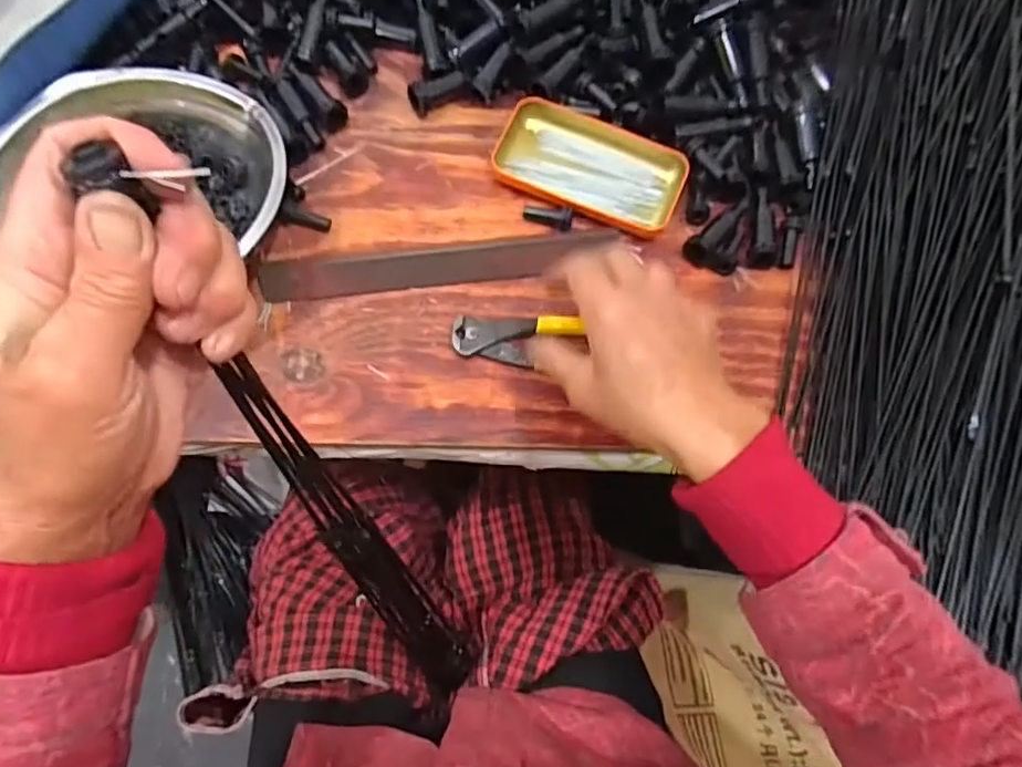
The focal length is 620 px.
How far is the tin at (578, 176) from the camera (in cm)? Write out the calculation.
Opposite edges: (502, 131), (678, 201)
Actual span ≈ 14.8 cm
Apparent span = √((678 − 502)² + (201 − 131)²) = 189 px
Distance = focal length × actual span / apparent span = 620 × 14.8 / 189 = 48.6 cm
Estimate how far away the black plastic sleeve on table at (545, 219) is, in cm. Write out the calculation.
Opposite edges: (522, 212), (573, 221)
Actual span ≈ 4.0 cm
Apparent span = √((573 − 522)² + (221 − 212)²) = 52 px
Distance = focal length × actual span / apparent span = 620 × 4.0 / 52 = 47.7 cm
